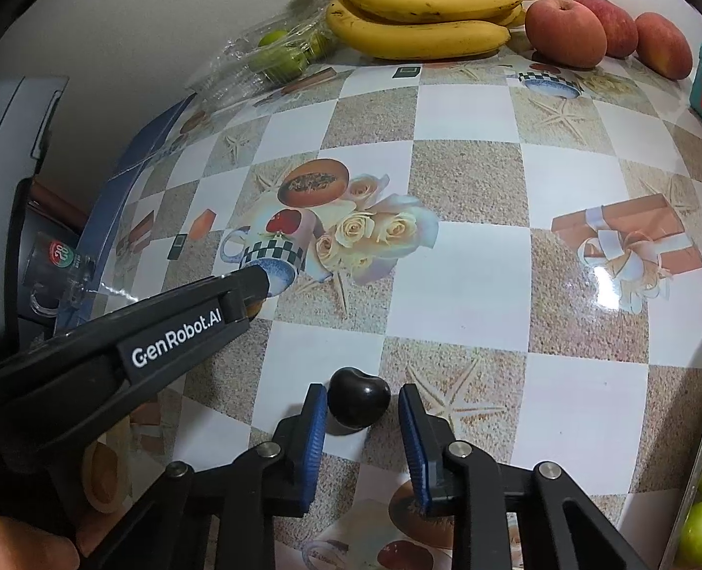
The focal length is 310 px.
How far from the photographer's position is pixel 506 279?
4.94 inches

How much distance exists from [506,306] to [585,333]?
4.1 centimetres

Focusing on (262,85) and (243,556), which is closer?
(243,556)

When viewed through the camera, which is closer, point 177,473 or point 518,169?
point 177,473

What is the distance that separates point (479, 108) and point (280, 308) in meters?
0.180

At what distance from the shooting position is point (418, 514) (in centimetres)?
10.2

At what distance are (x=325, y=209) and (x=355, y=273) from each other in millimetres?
49

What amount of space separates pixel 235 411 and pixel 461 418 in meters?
0.122

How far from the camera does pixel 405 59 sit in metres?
0.211

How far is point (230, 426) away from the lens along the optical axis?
0.500 ft

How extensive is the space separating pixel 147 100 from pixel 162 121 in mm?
94

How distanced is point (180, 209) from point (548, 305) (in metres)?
0.297

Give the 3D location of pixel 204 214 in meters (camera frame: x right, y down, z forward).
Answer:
(-0.123, -0.062, 0.230)

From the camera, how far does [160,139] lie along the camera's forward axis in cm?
38.1

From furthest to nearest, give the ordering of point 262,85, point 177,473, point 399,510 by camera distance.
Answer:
1. point 262,85
2. point 399,510
3. point 177,473

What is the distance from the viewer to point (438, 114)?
173 millimetres

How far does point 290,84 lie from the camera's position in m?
0.263

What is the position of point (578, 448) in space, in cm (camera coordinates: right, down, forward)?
(9.6, 6.6, 8.7)

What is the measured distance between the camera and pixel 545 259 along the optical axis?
0.397ft

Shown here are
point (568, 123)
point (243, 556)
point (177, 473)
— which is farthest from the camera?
point (568, 123)

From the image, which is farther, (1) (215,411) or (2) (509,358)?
(1) (215,411)

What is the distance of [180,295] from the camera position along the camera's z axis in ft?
0.234

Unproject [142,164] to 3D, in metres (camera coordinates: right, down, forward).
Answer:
(-0.330, -0.201, 0.374)
